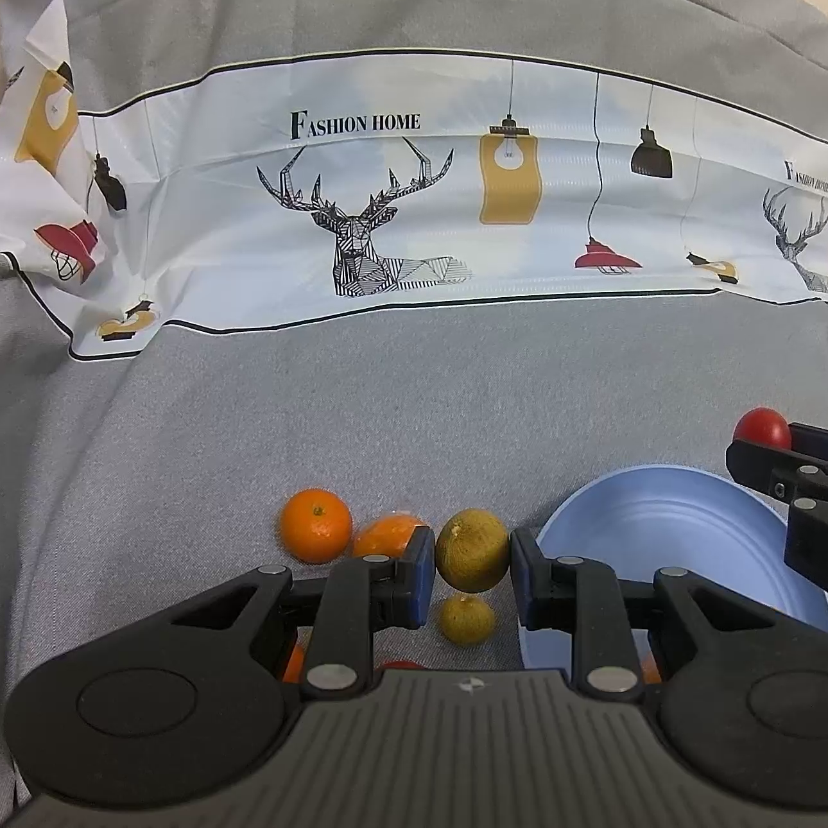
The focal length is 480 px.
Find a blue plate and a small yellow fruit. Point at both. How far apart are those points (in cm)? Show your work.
Blue plate: pixel (642, 519), depth: about 27.6 cm
Small yellow fruit: pixel (464, 617), depth: about 21.6 cm
Gap in the image plane: about 11.3 cm
Depth gap = 27.6 - 21.6 = 6.0 cm
Distance = sqrt(gap in the image plane^2 + depth gap^2) = sqrt(11.3^2 + 6.0^2) = 12.8 cm
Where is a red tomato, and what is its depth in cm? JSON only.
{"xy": [764, 426], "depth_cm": 17.5}
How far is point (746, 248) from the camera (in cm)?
55.6
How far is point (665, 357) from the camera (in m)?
0.387
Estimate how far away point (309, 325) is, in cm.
36.2
